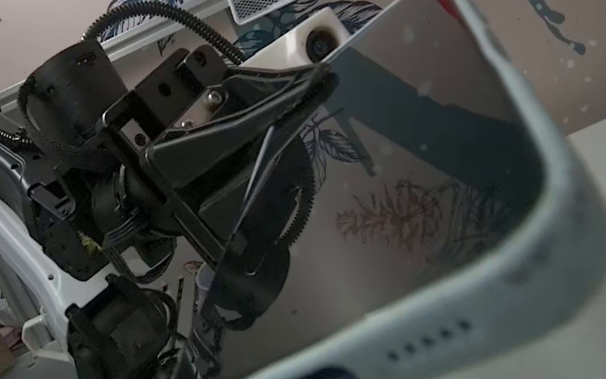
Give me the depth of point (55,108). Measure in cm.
25.6
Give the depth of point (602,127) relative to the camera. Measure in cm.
72.6
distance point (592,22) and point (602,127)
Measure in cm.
16.1
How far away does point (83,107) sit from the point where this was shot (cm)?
25.9
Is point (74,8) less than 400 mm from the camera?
no
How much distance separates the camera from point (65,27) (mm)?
638
